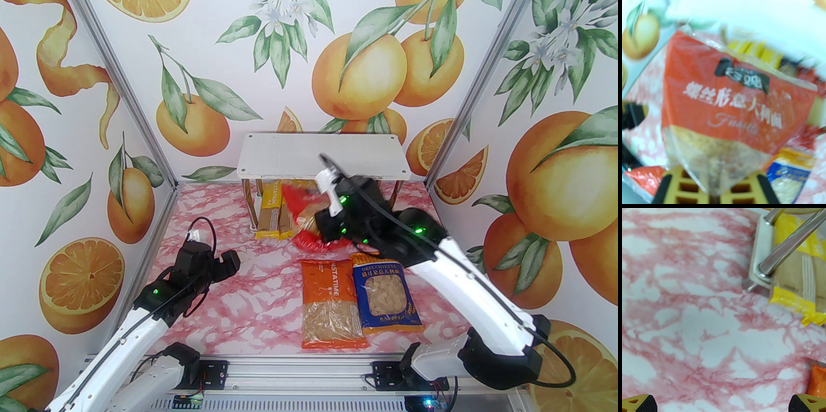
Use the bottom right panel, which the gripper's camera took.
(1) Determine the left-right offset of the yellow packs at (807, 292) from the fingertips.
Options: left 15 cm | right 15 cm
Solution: right 15 cm
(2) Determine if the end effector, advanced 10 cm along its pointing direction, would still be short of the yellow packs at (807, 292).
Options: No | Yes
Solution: Yes
